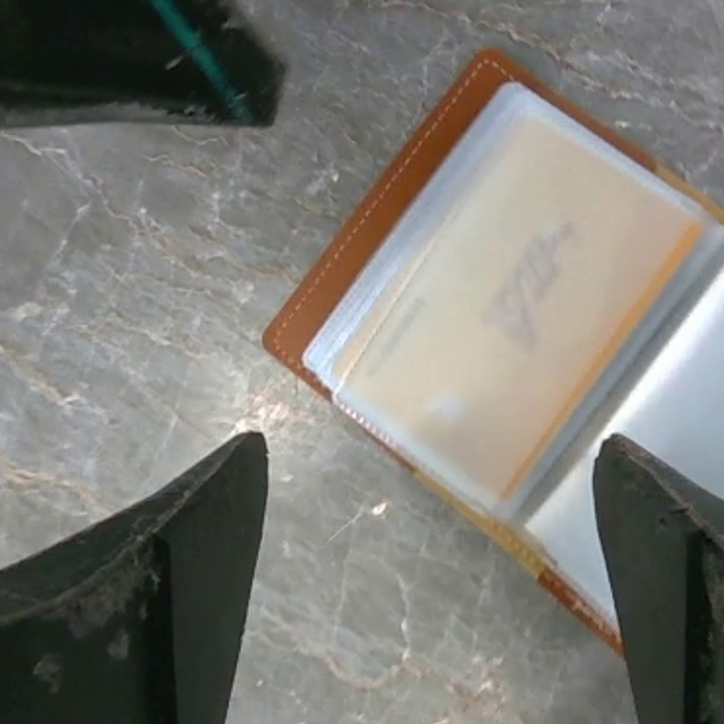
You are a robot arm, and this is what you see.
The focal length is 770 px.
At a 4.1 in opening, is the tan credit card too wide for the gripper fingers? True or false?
false
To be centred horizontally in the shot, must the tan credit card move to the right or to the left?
left
